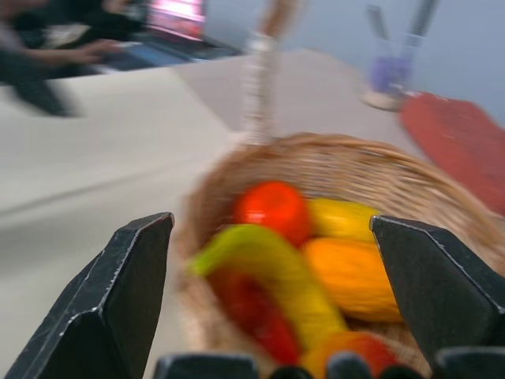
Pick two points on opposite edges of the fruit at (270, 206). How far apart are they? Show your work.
Actual size ≈ 5.7 cm
Edge pixels: (241, 195), (308, 221)
Size in the image = √((308 - 241)² + (221 - 195)²) = 72 px
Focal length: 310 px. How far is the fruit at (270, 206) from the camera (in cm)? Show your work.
Depth = focal length · actual size / size in the image = 310 · 5.7 / 72 = 24.5 cm
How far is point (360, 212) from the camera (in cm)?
26.3
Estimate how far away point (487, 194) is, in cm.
34.0
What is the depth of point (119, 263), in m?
0.065
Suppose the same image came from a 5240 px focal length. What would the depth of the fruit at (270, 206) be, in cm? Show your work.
Depth = focal length · actual size / size in the image = 5240 · 5.7 / 72 = 414.8 cm
